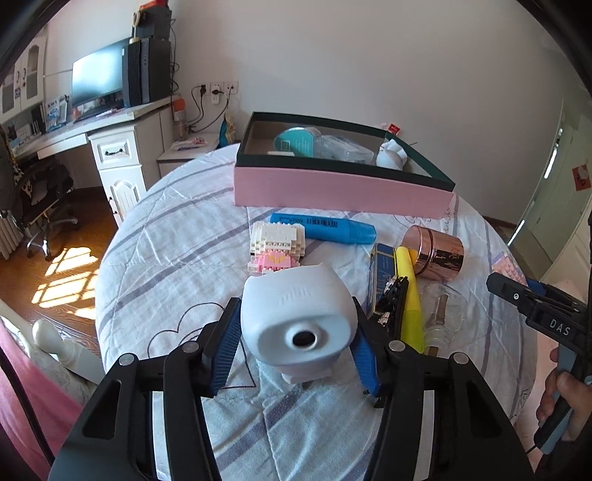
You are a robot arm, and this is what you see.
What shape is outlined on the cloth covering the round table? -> A heart is outlined on the cloth, in a thin dark line.
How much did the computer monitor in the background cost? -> The photo can't show what the monitor cost, so I can't tell.
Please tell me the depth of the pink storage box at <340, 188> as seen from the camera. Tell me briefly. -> I'd estimate 238 mm.
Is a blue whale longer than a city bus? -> Yes, an adult blue whale is usually much longer than a typical city bus.
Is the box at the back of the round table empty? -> No, there are several items inside it.
